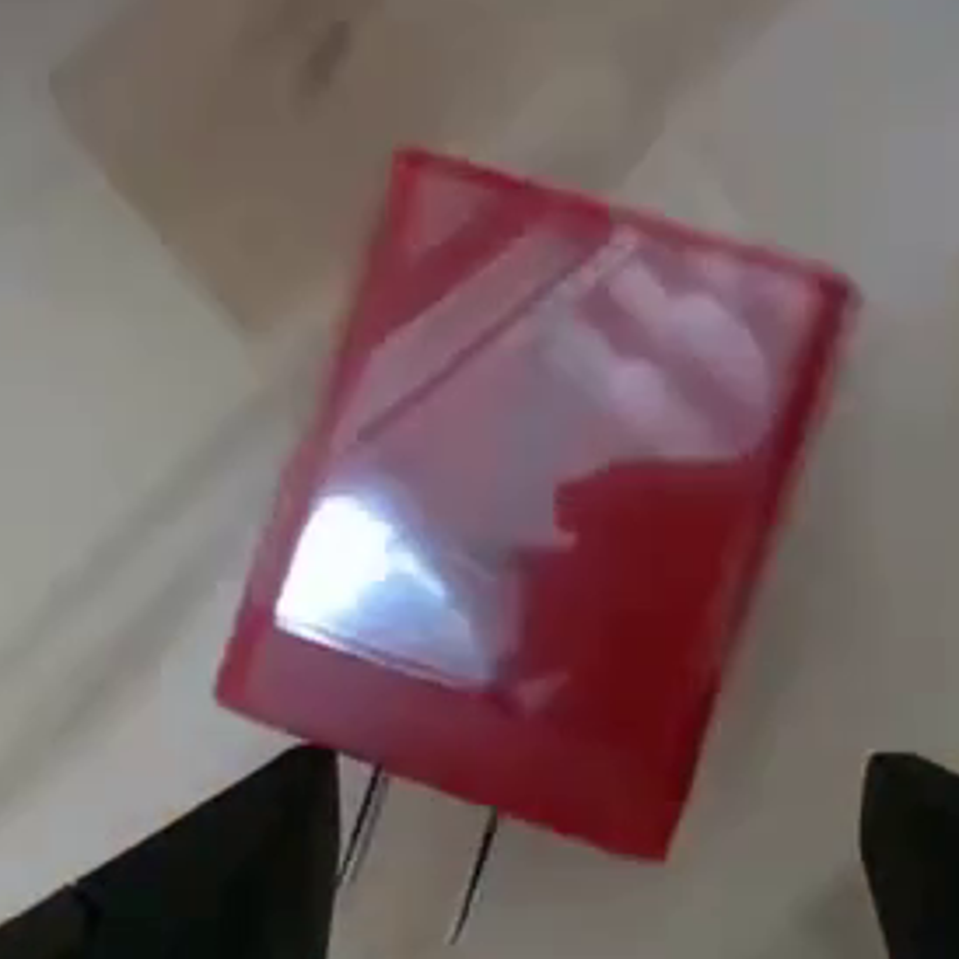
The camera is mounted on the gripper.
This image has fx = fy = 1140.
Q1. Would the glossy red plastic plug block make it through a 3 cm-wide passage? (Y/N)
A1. N

